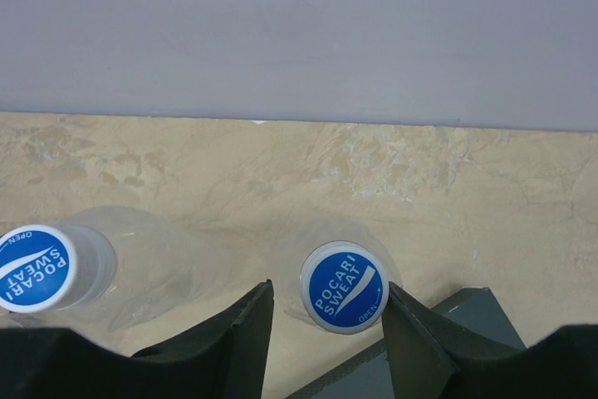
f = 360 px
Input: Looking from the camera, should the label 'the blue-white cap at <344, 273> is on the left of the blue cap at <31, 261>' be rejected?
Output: yes
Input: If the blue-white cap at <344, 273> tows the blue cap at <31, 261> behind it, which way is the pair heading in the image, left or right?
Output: right
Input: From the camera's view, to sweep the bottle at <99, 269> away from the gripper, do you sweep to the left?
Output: yes
